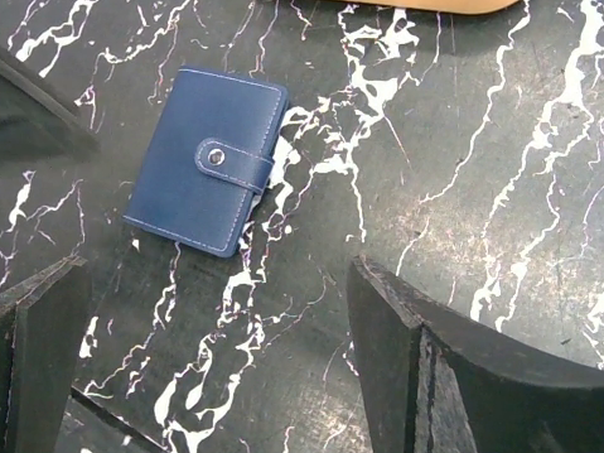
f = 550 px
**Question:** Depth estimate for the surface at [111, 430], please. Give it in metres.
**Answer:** roughly 0.323 metres

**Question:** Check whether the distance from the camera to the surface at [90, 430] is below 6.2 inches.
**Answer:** no

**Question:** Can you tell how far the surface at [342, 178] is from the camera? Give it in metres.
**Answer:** roughly 0.318 metres

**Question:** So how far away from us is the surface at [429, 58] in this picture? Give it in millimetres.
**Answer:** roughly 319 millimetres

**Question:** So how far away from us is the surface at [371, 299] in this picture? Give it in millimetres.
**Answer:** roughly 124 millimetres

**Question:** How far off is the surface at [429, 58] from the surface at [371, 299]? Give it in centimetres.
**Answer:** roughly 23.2 centimetres

